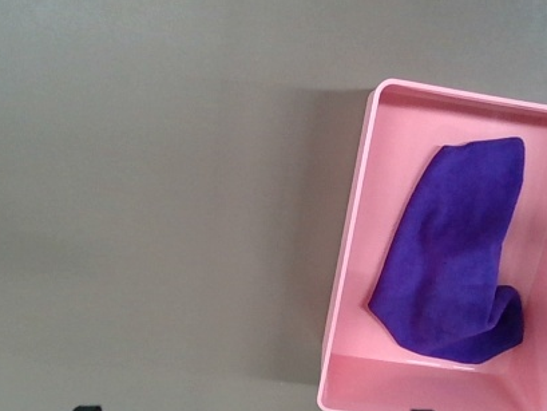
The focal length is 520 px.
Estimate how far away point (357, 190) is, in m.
0.449
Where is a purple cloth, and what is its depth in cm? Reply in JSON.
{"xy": [440, 300], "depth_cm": 55.1}
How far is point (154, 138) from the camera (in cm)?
52.9
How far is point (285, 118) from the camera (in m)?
0.525
